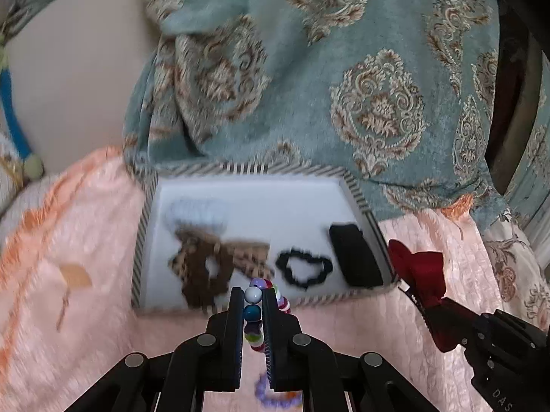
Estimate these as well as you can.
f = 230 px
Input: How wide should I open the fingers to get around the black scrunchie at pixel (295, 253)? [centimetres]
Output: That'd be about 6.9 cm.
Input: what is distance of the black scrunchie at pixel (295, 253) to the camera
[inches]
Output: It's about 12.0 in away.
